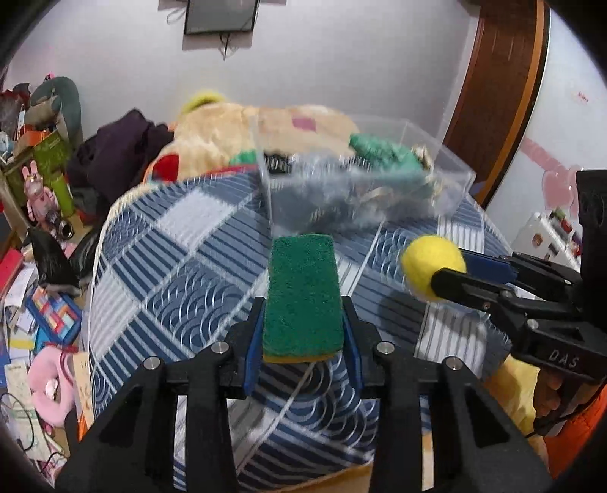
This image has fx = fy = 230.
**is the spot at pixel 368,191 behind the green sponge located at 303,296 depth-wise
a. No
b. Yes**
b. Yes

